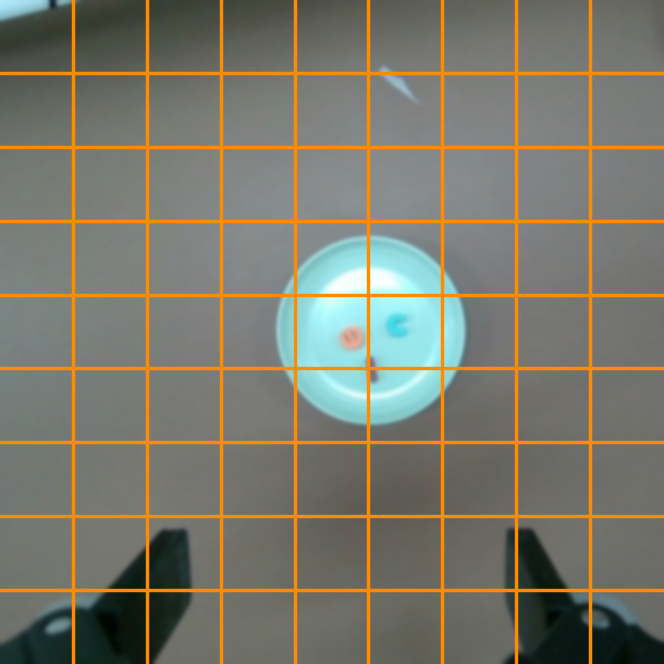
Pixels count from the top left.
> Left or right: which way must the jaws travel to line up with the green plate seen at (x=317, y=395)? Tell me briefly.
Looks like left.
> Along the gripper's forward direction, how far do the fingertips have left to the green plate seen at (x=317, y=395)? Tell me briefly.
40.7cm or so.
